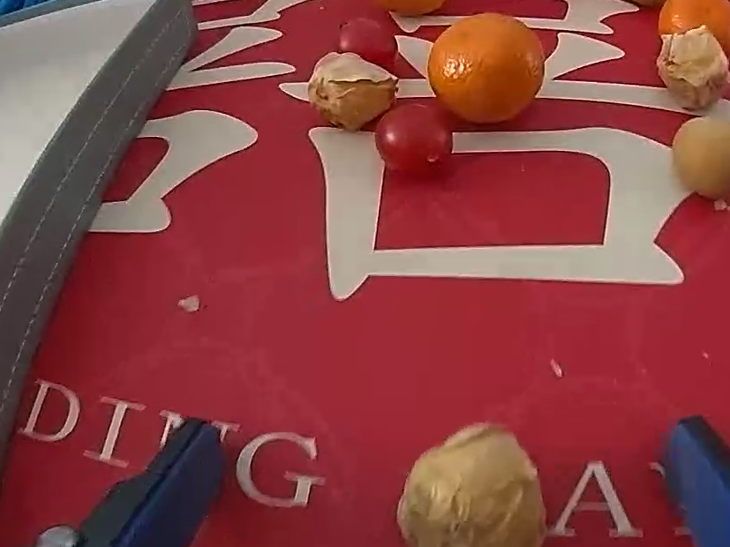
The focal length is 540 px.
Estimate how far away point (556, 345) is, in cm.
13.0
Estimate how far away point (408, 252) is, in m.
0.15
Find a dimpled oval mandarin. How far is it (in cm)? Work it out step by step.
Pixel: (487, 62)
Endpoints: (427, 68), (544, 68)
Size in the image = 544 - 427 = 117 px
True size: about 3.6 cm
Depth = focal length * true size / size in the image = 540 * 3.6 / 117 = 16.6 cm
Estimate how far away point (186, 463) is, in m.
0.09
